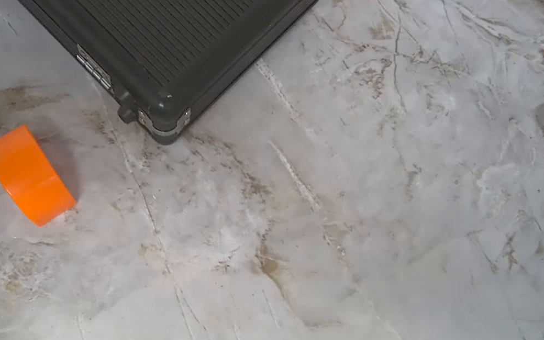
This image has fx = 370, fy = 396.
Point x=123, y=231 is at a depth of eleven inches.
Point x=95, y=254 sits ten inches from the camera.
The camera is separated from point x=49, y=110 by eleven inches.
